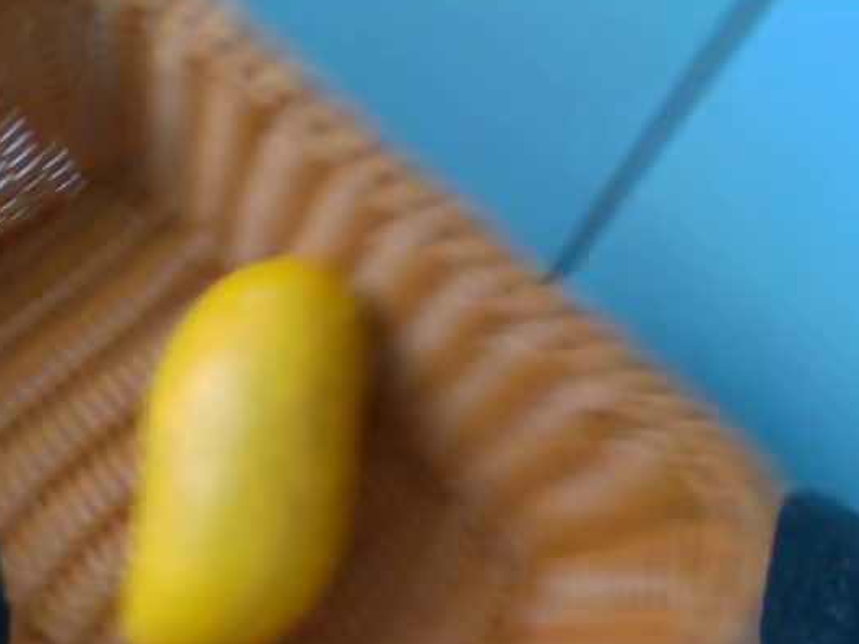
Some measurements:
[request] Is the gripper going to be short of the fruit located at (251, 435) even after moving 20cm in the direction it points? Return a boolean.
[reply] False
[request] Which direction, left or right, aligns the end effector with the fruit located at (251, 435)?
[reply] Left
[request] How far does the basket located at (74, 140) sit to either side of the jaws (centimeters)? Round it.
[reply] 10cm to the left
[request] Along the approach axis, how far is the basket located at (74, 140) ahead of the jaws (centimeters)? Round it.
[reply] 25cm
